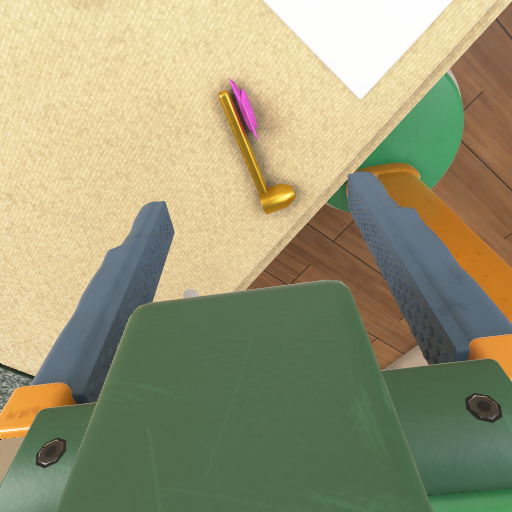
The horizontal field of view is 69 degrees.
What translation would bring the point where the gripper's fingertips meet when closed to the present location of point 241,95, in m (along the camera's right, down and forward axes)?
(-0.010, -0.083, 0.079)

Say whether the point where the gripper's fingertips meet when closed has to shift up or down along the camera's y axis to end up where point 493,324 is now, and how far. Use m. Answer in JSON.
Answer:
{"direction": "down", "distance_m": 0.038}

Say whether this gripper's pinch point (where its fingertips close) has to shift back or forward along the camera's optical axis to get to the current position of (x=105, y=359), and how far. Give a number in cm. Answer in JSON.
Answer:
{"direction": "back", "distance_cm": 7.5}

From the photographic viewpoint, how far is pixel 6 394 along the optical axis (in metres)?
0.417

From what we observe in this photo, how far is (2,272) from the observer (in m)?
0.329

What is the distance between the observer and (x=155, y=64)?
0.788 ft

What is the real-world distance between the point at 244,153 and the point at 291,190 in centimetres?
4.6

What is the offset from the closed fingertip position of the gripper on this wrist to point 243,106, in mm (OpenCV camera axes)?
(-9, -74, 73)

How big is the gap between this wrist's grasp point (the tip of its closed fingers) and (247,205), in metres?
0.132

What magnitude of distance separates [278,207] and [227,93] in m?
0.089

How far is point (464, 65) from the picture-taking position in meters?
0.901

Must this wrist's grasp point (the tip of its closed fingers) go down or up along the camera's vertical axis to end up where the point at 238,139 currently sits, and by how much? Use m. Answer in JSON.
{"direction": "up", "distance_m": 0.058}

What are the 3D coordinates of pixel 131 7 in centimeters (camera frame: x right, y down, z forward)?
(-7.5, -15.0, 22.3)

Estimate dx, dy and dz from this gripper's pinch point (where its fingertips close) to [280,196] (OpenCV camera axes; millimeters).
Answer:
(18, -21, 112)

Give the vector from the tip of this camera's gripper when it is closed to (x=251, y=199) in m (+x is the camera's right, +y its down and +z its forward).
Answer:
(-0.004, -0.022, 0.128)

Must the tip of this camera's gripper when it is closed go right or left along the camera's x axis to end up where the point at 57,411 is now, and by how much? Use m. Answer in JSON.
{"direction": "left", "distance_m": 0.036}

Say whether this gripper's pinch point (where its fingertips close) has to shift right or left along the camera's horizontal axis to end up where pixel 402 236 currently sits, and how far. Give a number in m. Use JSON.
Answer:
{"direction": "right", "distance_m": 0.044}

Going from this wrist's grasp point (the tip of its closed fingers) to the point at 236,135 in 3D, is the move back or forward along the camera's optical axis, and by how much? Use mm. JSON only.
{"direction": "forward", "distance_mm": 89}

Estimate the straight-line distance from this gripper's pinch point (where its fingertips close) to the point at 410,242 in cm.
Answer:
7.6
